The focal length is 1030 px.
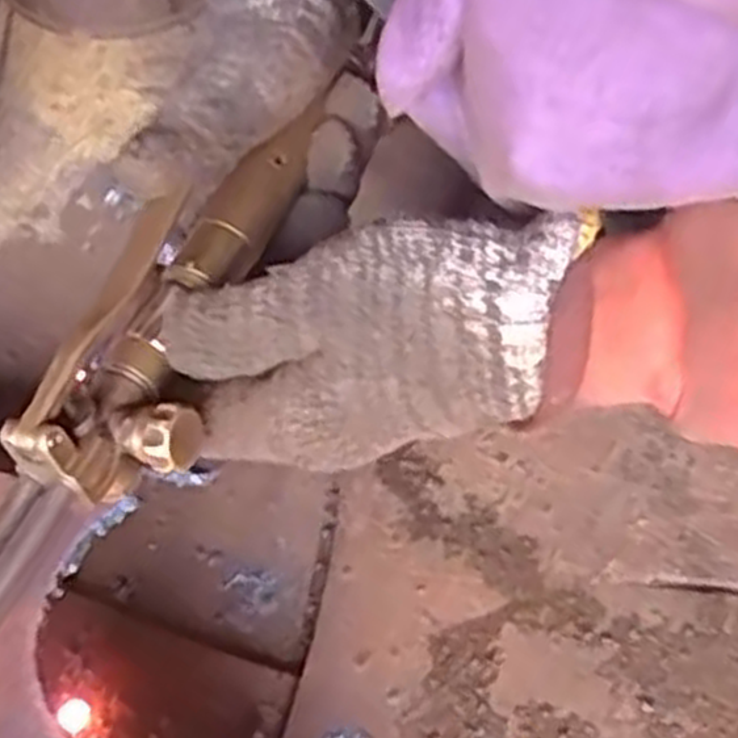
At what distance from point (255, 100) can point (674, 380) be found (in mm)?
172

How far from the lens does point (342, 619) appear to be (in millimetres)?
450

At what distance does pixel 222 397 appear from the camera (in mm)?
339

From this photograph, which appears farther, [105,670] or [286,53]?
[105,670]

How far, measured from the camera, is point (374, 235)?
316 millimetres

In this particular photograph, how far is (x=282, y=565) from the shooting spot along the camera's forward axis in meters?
0.48

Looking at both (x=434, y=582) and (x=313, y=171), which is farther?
(x=434, y=582)

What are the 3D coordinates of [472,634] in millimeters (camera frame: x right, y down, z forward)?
(43, 111, 446)

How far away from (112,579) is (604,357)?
0.25m

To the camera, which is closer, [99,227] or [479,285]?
[479,285]

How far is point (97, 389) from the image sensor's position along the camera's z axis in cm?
33.8

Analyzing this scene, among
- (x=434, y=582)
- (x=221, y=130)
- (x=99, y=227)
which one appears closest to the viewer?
(x=221, y=130)

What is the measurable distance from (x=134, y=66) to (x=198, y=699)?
0.41m

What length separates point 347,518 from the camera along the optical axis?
0.48 meters

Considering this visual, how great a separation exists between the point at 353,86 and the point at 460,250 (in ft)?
0.44

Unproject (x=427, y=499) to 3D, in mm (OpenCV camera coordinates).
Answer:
(26, 60, 484)

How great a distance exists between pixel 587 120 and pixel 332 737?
273 millimetres

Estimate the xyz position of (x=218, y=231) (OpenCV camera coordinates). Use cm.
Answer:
(-5.6, -5.1, 37.8)

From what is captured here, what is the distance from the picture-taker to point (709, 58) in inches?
9.17

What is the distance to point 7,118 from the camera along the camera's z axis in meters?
0.62

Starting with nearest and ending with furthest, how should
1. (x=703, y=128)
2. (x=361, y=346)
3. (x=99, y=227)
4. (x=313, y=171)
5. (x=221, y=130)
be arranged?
(x=703, y=128)
(x=361, y=346)
(x=221, y=130)
(x=313, y=171)
(x=99, y=227)

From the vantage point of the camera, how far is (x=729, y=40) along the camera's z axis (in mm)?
229

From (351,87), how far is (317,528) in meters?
0.20
